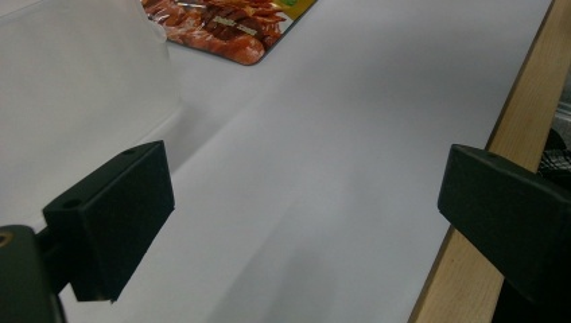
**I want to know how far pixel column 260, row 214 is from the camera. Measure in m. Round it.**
0.16 metres

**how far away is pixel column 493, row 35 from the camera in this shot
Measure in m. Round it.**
0.25 metres

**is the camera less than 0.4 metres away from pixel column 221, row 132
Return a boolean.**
True

